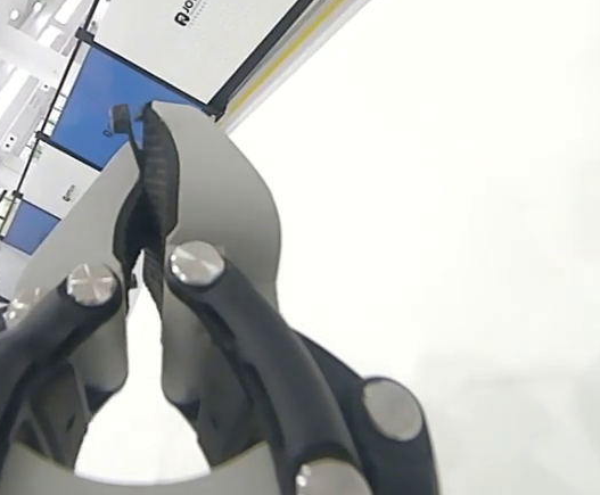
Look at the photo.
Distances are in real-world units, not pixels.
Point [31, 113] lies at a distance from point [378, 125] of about 7.467 meters.
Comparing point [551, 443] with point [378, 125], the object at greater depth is point [378, 125].
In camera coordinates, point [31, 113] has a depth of 6.509 meters.
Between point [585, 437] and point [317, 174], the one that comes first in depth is point [585, 437].
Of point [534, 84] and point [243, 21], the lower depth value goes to point [534, 84].
